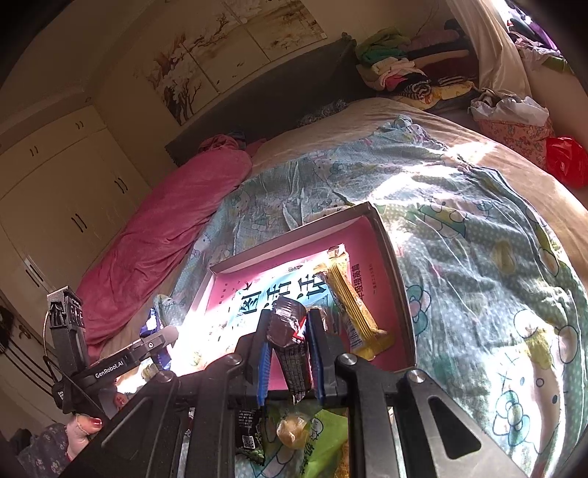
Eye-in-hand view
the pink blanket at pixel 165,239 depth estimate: 0.677m
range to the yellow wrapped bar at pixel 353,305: 0.182m
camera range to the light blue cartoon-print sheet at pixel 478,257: 0.172m
